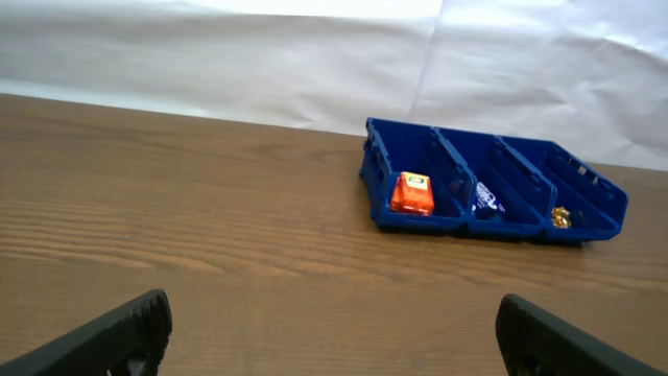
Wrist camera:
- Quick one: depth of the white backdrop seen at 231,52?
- 522mm
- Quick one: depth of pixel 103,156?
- 442mm
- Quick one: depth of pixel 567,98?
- 581mm
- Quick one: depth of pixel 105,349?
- 76mm
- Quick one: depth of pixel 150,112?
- 572mm
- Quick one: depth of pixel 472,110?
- 586mm
